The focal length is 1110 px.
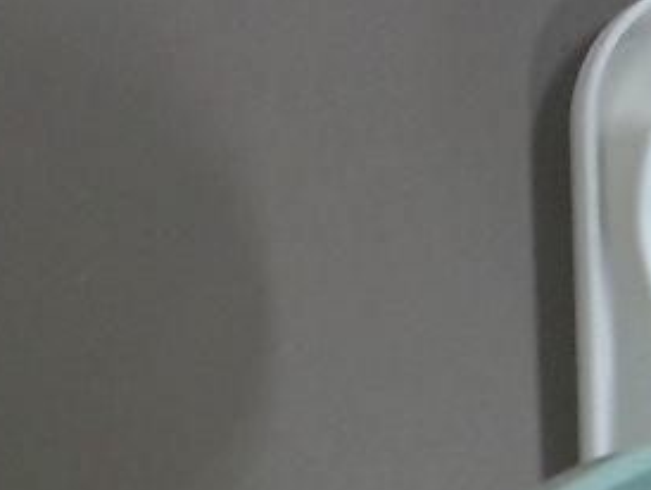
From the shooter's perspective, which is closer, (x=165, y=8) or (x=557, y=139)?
(x=165, y=8)

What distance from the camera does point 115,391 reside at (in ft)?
0.858

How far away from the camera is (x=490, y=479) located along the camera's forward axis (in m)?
0.303

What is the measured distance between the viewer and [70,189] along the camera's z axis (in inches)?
10.06

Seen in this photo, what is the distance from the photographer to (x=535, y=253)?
0.306m

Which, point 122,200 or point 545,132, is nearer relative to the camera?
point 122,200

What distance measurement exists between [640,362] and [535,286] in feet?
0.119

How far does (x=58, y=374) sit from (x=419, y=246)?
0.099m

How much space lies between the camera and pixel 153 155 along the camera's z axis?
263 millimetres

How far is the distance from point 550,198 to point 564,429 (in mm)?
64

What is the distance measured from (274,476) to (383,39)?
0.375 feet

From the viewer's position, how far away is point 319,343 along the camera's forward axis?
11.10 inches

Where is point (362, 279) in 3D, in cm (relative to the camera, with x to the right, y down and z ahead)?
(0.9, 0.9, 28.6)

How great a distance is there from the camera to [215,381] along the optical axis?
27.1 cm

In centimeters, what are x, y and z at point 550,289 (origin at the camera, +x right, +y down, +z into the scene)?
(6.1, 1.2, 30.8)

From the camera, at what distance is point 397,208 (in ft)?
0.948

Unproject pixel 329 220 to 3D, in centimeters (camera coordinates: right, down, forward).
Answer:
(0.1, -0.6, 28.2)

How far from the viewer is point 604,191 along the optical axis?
307mm

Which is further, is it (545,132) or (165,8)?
(545,132)

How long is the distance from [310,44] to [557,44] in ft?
0.234
